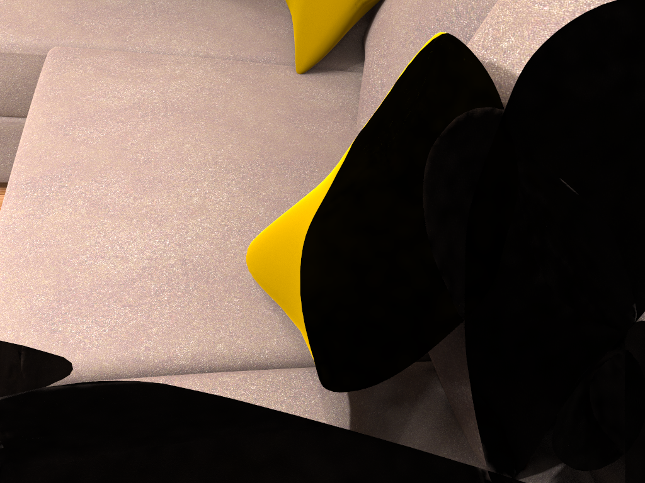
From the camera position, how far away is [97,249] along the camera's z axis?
3.30 ft

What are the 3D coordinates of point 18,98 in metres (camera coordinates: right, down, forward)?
(-0.85, -0.40, 1.56)

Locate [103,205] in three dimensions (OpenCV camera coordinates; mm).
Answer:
(-420, -68, 1073)

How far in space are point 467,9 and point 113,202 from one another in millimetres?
875

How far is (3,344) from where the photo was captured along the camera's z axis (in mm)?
1094

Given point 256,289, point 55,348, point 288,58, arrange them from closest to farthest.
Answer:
point 55,348, point 256,289, point 288,58

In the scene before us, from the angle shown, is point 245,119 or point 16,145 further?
point 16,145

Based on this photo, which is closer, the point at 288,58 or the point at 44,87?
the point at 44,87

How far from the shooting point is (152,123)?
1.26 meters

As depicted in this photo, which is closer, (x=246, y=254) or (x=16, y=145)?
(x=246, y=254)

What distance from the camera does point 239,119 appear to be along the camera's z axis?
4.40 ft

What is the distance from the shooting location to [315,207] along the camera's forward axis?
2.90ft

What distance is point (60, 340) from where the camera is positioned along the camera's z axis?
34.7 inches

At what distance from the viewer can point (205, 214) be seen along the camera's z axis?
3.61ft

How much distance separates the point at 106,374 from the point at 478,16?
3.46ft

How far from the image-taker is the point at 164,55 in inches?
60.2

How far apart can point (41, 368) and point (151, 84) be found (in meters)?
0.71

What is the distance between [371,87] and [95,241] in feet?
2.56

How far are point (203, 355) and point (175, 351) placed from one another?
1.8 inches

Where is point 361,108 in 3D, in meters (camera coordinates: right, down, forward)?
(0.10, -0.35, 1.45)

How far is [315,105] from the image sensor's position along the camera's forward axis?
4.85 ft

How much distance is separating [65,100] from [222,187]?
1.53 feet

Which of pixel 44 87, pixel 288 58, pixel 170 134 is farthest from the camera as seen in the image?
pixel 288 58
